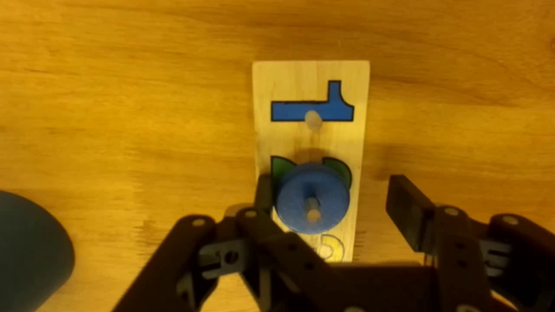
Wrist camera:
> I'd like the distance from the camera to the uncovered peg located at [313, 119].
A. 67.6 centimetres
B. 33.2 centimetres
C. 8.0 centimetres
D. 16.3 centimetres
D
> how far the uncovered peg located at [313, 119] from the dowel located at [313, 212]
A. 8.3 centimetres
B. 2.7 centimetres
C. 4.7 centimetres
C
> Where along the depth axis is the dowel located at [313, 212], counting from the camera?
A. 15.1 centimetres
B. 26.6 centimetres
A
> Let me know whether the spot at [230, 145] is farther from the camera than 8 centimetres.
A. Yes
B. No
A
